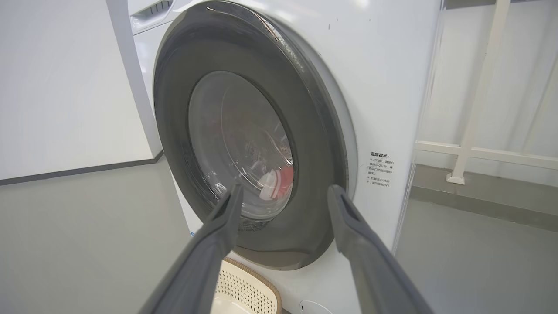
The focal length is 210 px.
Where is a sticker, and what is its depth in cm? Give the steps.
Position in the image: (380, 168)
Edge pixels: (376, 186), (383, 153)
Size in the image = sqrt((383 - 376)^2 + (186 - 153)^2) = 34 px
True size: about 4.4 cm
Depth = focal length * true size / size in the image = 210 * 4.4 / 34 = 27.2 cm
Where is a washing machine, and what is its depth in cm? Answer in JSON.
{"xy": [285, 80], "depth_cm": 25.1}
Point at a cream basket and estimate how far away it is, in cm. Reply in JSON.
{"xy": [246, 295], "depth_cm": 54.6}
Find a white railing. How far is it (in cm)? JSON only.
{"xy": [464, 149], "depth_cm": 80.4}
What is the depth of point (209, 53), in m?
0.32
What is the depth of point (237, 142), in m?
0.48
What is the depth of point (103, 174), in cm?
143.8
